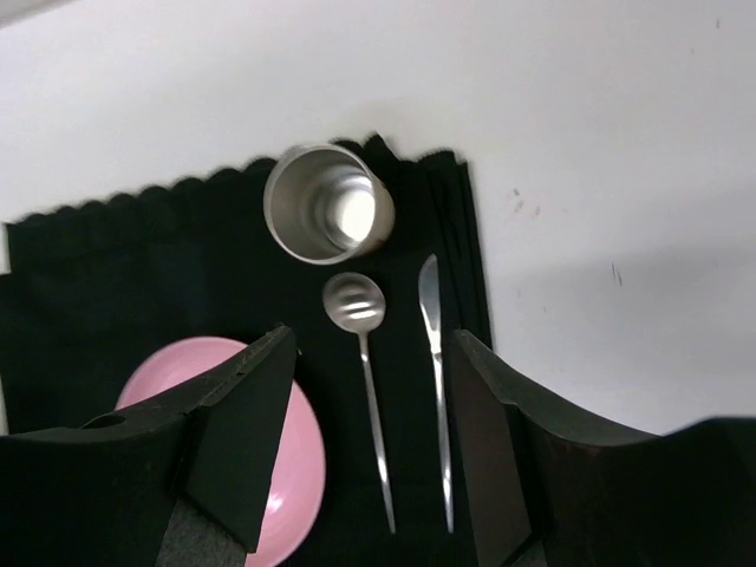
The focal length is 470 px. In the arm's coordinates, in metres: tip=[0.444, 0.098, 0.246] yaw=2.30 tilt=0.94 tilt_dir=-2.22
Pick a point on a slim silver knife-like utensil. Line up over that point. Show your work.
Slim silver knife-like utensil: at (429, 292)
Where the gripper would land: (454, 317)
Gap right in the image: about -0.019 m
Gap up in the image: about 0.019 m
Image right, in the arm's axes = (cos(yaw), sin(yaw)) = (cos(2.30), sin(2.30)) = (-0.666, 0.746)
Image up, in the arm's axes = (-sin(yaw), cos(yaw)) = (-0.746, -0.666)
Move = gap right * image right + gap up * image up = -0.019 * (-0.666, 0.746) + 0.019 * (-0.746, -0.666) = (-0.002, -0.027) m
Target = tip + move = (0.444, 0.098) + (-0.002, -0.027) = (0.442, 0.071) m
Distance to move = sqrt((-0.002)^2 + (-0.027)^2) = 0.027 m
Lined up before moving (within 0.02 m)? 0.027 >= 0.02, so no
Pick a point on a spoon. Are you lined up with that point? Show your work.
Spoon: at (352, 298)
Where the gripper would land: (454, 317)
Gap right in the image: about -0.077 m
Gap up in the image: about 0.015 m
Image right, in the arm's axes = (cos(yaw), sin(yaw)) = (cos(2.30), sin(2.30)) = (-0.666, 0.746)
Image up, in the arm's axes = (-sin(yaw), cos(yaw)) = (-0.746, -0.666)
Move = gap right * image right + gap up * image up = -0.077 * (-0.666, 0.746) + 0.015 * (-0.746, -0.666) = (0.040, -0.067) m
Target = tip + move = (0.444, 0.098) + (0.040, -0.067) = (0.484, 0.031) m
Distance to move = sqrt(0.040^2 + (-0.067)^2) = 0.078 m
Lined up (within 0.02 m)? 0.078 >= 0.02, so no
